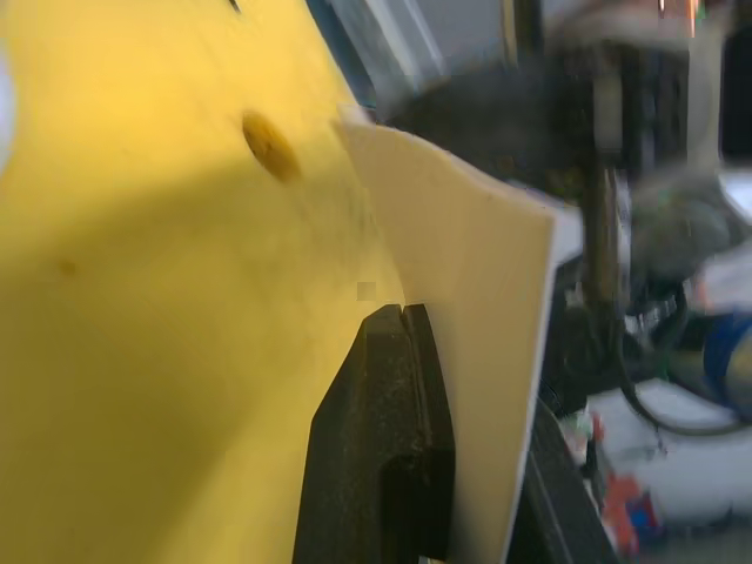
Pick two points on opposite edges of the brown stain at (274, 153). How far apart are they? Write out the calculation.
Real size ≈ 3.8 cm
Edge pixels: (245, 114), (293, 179)
Apparent size = √((293 - 245)² + (179 - 114)²) = 81 px
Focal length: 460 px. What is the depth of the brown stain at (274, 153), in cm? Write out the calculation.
Distance from the camera = focal length · real size / apparent size = 460 · 3.8 / 81 = 21.6 cm
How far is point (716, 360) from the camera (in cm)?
30.2
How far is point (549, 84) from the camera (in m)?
0.12
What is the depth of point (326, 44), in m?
0.34
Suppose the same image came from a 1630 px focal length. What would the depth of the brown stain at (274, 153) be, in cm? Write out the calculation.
Distance from the camera = focal length · real size / apparent size = 1630 · 3.8 / 81 = 76.5 cm
